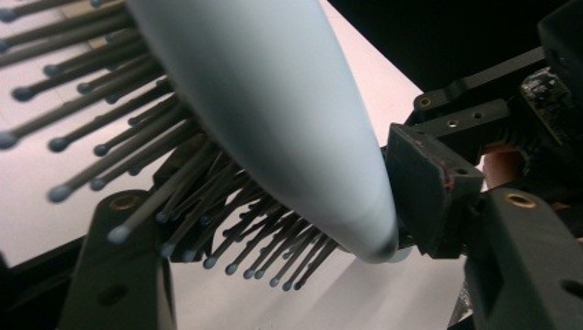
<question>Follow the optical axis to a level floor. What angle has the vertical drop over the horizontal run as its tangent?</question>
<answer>45°</answer>
